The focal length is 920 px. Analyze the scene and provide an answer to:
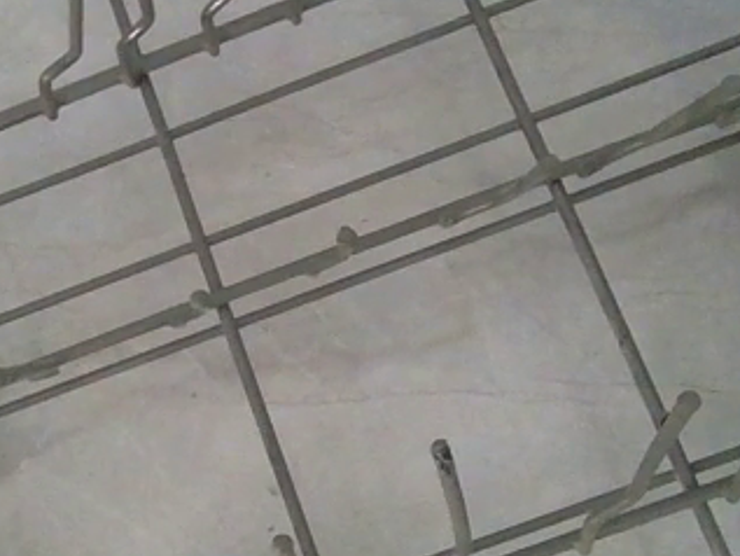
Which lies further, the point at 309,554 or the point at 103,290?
the point at 103,290

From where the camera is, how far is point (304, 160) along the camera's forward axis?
0.332 meters

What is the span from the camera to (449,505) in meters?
0.294

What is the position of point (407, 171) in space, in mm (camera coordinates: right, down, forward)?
(12, -37, 331)

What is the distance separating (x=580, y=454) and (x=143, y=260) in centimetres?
16.2

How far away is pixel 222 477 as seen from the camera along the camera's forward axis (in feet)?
0.988

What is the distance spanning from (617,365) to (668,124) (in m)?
0.077

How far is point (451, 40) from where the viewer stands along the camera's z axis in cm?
34.6

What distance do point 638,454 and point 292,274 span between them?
0.126 meters

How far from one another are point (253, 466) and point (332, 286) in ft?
0.221

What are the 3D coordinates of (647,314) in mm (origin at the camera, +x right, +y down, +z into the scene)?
(91, 13, 318)

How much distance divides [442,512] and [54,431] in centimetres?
13.4

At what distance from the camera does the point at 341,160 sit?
1.091 ft

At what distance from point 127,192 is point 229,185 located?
3.8 centimetres

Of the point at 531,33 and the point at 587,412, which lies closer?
the point at 587,412

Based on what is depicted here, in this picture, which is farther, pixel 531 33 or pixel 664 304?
pixel 531 33

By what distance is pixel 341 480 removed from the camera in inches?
11.86

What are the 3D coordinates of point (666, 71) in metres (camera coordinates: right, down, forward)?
(0.101, -0.071, 0.339)

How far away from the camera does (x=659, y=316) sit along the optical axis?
12.49 inches

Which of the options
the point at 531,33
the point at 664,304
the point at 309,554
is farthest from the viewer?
the point at 531,33

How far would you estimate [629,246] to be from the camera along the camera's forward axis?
32.4 cm

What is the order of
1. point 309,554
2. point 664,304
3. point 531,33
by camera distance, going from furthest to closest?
point 531,33 → point 664,304 → point 309,554

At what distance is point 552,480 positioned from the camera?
30.2 cm
